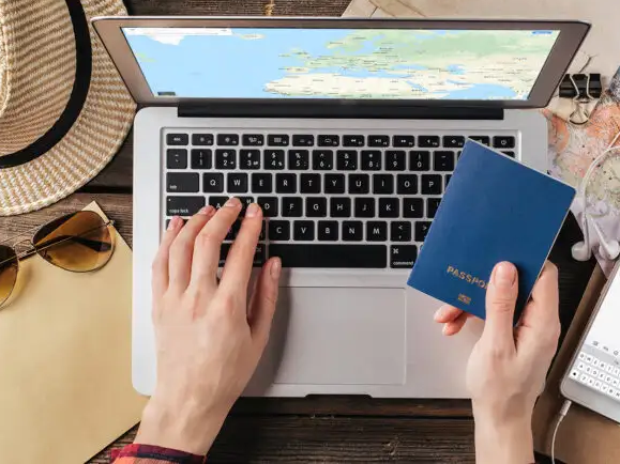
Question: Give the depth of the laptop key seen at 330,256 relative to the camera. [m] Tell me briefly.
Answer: 0.67 m or so.

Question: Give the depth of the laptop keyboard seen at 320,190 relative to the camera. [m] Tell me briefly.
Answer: About 0.67 m.

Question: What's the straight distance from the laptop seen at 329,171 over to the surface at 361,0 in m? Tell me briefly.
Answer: Approximately 0.15 m.

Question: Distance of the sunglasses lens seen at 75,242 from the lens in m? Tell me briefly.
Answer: About 0.70 m from the camera.

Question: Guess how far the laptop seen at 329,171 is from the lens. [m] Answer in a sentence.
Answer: I'd estimate 0.67 m.

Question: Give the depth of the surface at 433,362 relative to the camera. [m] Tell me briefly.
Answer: Maybe 0.67 m.

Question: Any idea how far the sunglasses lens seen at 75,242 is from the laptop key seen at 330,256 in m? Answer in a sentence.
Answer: I get 0.21 m.

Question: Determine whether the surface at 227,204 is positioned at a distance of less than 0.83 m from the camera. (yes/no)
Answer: yes

